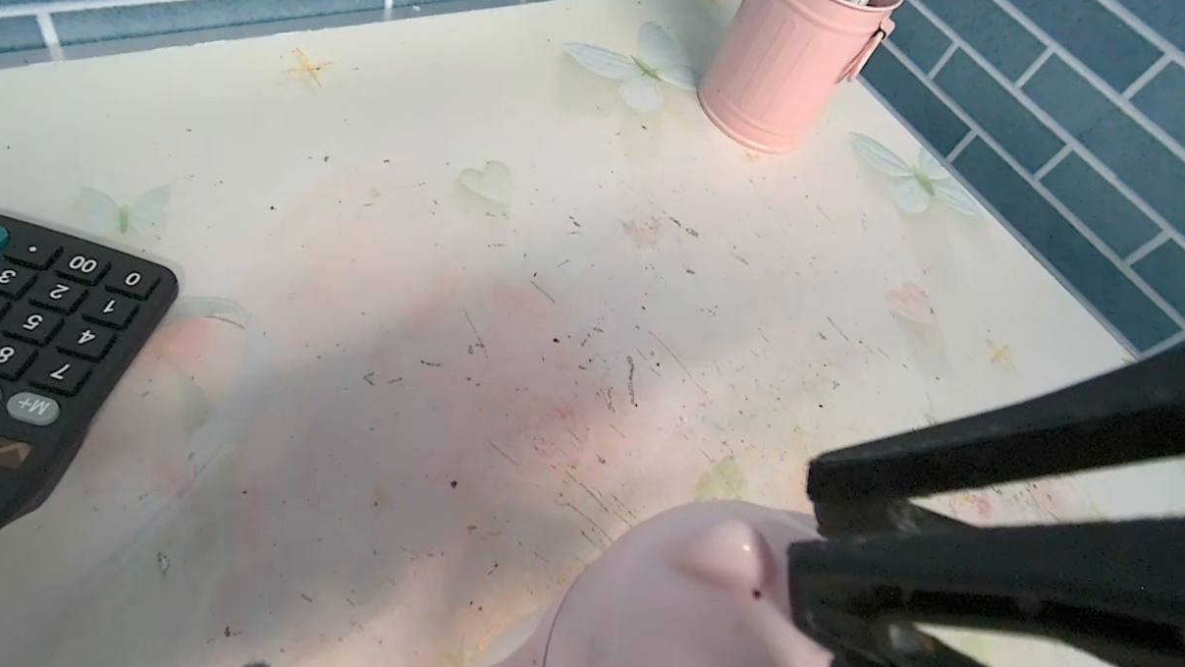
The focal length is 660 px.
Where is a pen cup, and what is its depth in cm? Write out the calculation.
Pixel: (801, 37)
Opposite edges: (728, 29), (859, 71)
Apparent span = √((859 - 728)² + (71 - 29)²) = 138 px
Real span ≈ 9.3 cm
Distance = focal length · real span / apparent span = 660 · 9.3 / 138 = 44.5 cm
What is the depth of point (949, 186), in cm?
55.0
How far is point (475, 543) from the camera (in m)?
0.286
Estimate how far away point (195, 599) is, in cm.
24.8
